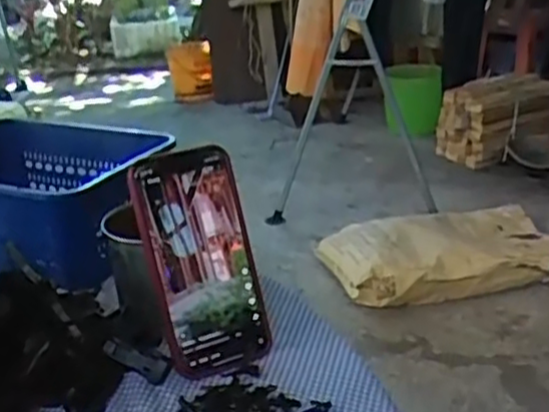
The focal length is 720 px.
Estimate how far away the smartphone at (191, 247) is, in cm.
52.3
